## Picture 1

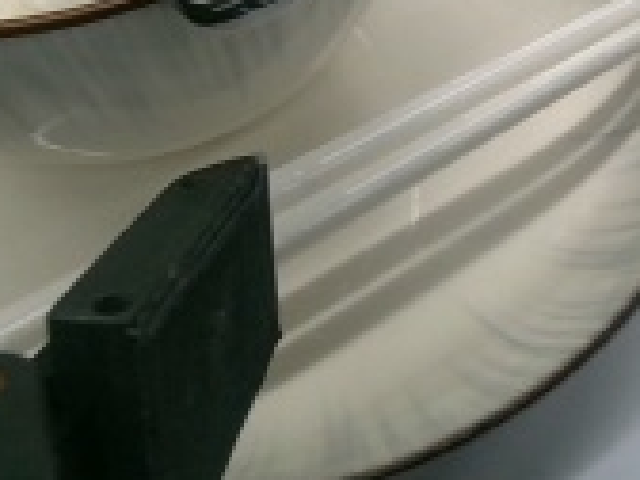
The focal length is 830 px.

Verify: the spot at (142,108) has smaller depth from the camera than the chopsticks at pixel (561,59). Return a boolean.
true
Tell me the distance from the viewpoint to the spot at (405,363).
0.147 m
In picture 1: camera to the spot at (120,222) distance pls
0.175 m
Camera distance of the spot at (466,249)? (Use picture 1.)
0.157 m
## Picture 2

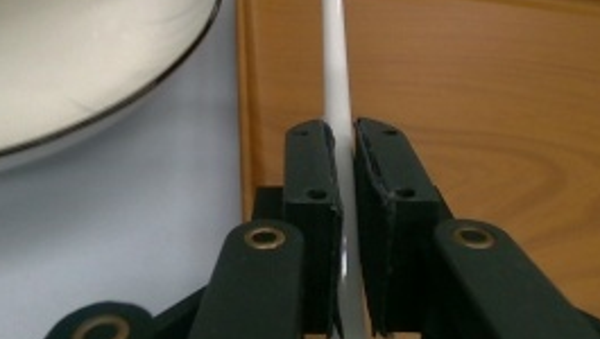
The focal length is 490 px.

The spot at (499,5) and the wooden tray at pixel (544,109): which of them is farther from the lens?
the spot at (499,5)
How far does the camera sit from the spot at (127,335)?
0.058 m
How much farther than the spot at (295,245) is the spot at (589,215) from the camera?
0.105 m
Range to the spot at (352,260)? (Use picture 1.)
0.161 m
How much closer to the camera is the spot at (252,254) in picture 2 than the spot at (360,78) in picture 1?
0.116 m
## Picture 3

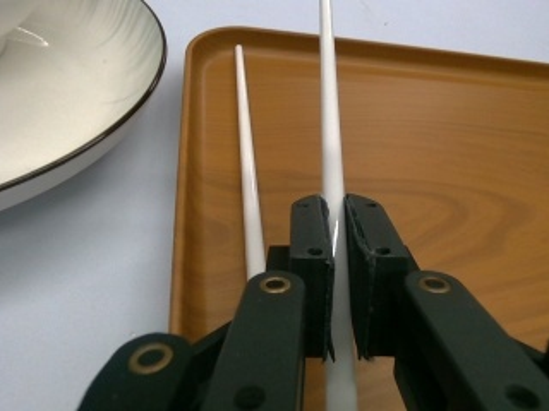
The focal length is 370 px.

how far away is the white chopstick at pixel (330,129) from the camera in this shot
0.140 m
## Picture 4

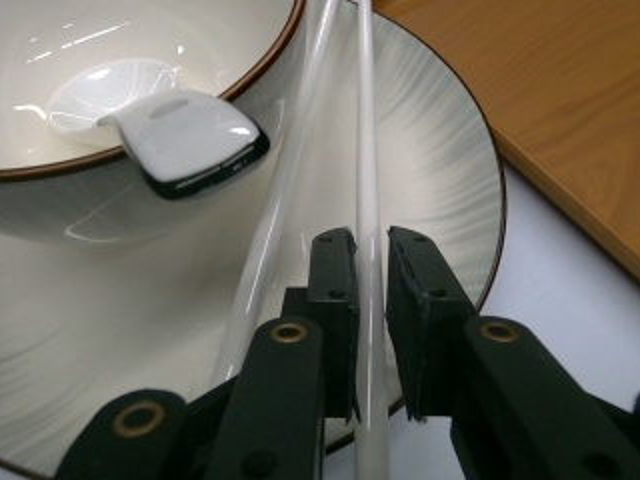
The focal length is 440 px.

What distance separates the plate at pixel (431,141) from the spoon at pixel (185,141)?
0.111 m
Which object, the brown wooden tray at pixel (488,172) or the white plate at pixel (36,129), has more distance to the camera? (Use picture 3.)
the brown wooden tray
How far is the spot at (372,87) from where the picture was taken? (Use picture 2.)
0.188 m
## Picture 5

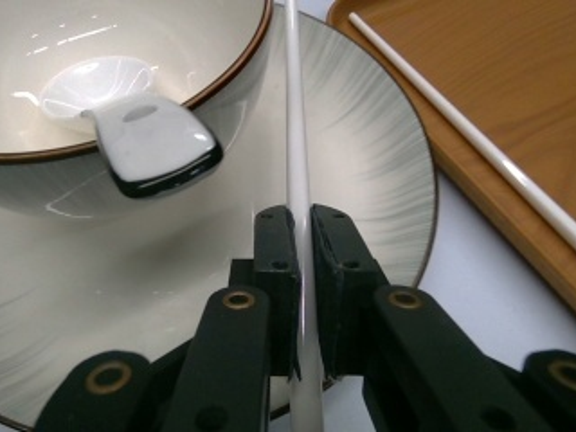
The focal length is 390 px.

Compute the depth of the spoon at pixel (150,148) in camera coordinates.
0.060 m
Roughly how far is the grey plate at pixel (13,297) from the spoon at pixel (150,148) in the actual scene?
0.100 m
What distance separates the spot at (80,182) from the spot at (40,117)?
0.066 m
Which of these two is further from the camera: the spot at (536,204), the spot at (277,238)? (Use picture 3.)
the spot at (536,204)
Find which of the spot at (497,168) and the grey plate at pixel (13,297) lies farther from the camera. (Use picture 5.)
the spot at (497,168)
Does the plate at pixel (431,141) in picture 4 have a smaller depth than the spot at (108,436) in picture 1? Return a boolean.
false
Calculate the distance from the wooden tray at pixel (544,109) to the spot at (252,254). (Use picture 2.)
0.178 m
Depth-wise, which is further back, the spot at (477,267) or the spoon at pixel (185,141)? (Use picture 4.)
the spot at (477,267)
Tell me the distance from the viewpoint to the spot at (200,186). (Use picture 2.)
0.148 m
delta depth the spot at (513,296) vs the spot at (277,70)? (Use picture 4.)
0.049 m
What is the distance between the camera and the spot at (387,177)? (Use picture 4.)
0.155 m
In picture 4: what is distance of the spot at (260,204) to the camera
0.150 m
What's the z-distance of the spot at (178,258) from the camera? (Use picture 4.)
0.141 m
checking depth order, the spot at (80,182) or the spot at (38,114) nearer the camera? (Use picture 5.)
the spot at (80,182)
